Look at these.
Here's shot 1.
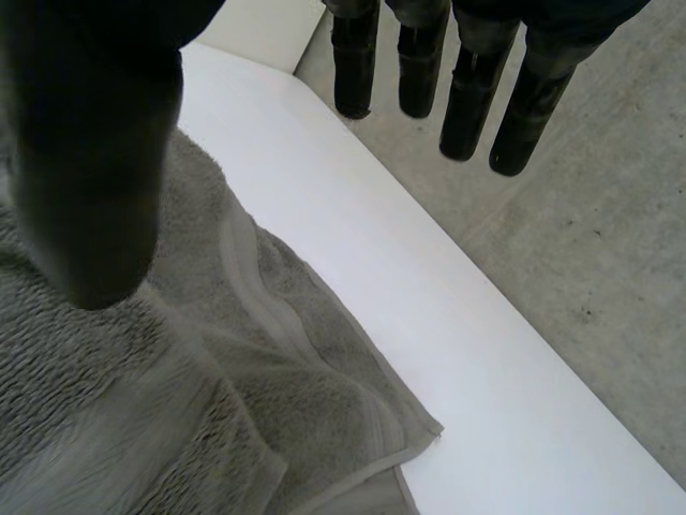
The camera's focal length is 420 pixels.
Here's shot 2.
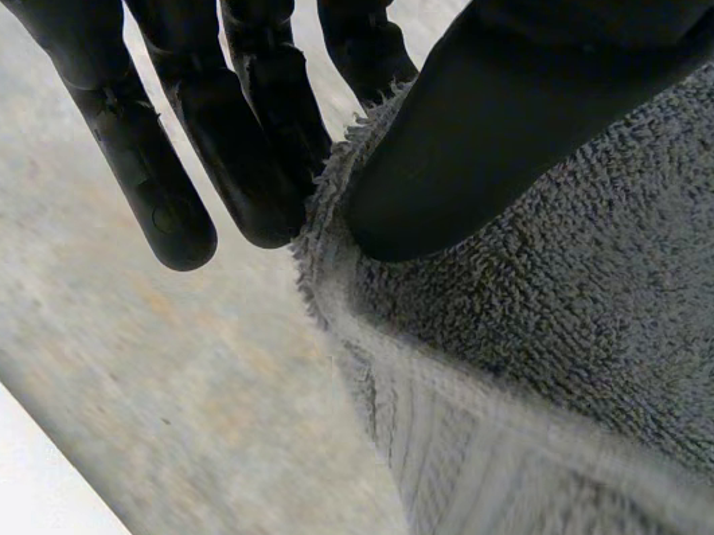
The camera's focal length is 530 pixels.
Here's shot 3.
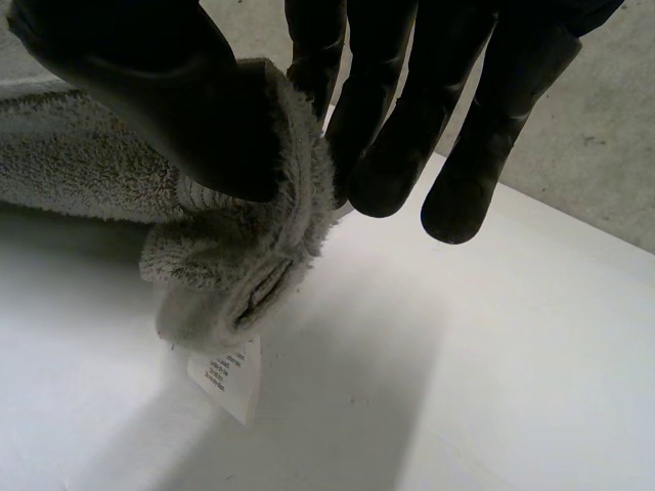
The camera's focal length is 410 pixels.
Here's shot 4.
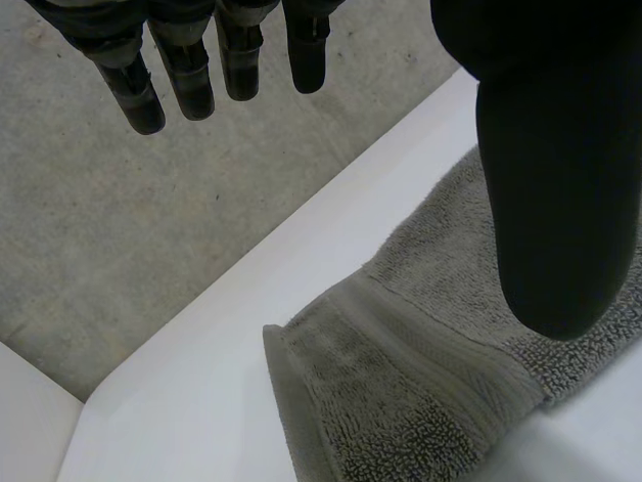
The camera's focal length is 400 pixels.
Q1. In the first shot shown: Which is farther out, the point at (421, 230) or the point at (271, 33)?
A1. The point at (271, 33).

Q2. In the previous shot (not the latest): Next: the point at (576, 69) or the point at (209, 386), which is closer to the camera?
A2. The point at (209, 386).

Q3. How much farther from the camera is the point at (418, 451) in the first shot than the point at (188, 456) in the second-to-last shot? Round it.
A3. 0.21m.

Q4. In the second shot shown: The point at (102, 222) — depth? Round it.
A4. 0.74m.

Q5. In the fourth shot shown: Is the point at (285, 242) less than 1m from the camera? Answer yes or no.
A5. Yes.

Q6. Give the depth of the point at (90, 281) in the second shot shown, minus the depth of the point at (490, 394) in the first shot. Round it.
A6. 0.25m.

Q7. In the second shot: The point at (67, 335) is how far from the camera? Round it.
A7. 0.71m.

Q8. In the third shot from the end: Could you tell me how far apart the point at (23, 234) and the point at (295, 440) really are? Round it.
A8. 0.48m.

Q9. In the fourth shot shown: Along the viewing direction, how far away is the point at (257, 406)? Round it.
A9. 0.31m.

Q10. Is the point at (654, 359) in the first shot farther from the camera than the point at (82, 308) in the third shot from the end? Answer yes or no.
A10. No.

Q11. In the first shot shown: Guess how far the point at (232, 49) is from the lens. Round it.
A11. 0.84m.

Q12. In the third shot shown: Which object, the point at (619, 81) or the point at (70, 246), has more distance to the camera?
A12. The point at (619, 81).

